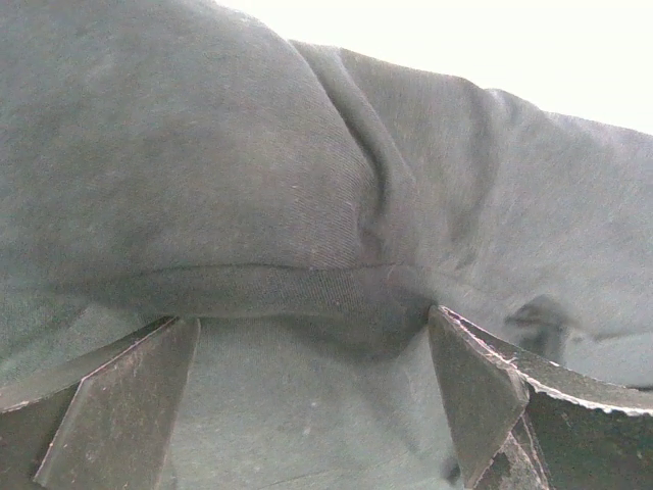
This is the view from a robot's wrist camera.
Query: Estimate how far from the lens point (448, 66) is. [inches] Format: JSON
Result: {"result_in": 5.0}
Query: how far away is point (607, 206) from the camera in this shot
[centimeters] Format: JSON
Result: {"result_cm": 16.4}
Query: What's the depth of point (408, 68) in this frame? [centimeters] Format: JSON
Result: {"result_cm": 12.6}
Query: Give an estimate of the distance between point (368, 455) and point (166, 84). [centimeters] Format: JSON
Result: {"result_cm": 16.8}
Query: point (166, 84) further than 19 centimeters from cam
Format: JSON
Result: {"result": false}
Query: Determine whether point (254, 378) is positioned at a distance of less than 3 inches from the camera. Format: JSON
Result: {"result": false}
